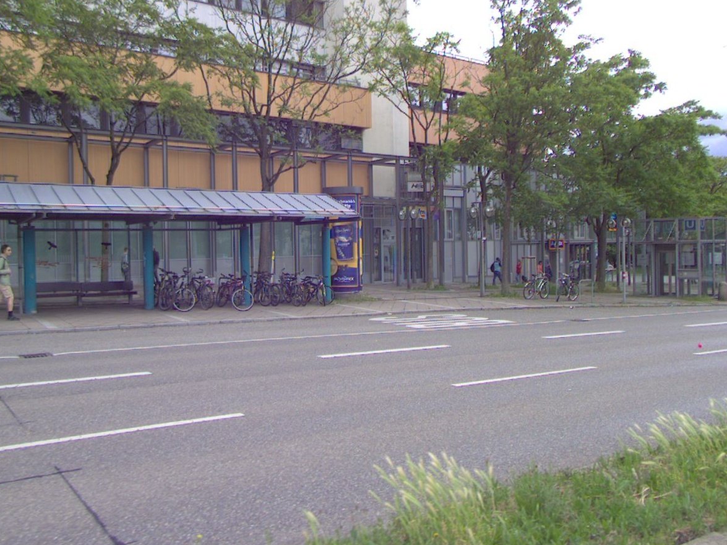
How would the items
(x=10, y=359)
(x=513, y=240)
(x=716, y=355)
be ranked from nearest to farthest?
(x=10, y=359), (x=716, y=355), (x=513, y=240)

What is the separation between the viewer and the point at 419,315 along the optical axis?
18.2 metres

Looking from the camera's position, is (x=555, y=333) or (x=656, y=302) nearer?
(x=555, y=333)

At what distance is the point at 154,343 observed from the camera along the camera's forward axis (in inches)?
435

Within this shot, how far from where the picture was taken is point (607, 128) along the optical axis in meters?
31.2

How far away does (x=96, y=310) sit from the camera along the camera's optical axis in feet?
51.0

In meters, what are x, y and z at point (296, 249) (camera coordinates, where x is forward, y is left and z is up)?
(29.20, 3.29, 1.08)

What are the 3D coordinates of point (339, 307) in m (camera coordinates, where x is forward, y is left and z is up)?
(18.97, 0.76, -1.03)

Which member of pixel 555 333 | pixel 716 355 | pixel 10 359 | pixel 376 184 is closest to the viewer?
pixel 10 359

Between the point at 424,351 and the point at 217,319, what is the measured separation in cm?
699

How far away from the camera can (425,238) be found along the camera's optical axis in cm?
3165

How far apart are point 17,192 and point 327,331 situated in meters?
8.59

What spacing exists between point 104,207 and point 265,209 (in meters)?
4.90

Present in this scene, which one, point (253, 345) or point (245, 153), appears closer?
point (253, 345)

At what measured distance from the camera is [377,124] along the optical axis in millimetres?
36751

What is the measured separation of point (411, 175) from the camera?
3373 centimetres

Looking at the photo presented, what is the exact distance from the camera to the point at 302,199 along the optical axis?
20043 mm

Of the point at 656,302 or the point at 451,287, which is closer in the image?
the point at 656,302

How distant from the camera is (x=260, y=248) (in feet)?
82.6

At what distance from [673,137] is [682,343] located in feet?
81.4

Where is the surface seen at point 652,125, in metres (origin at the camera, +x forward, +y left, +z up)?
(31.92, -14.11, 6.98)

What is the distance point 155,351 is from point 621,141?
95.1ft

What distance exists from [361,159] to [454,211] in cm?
828
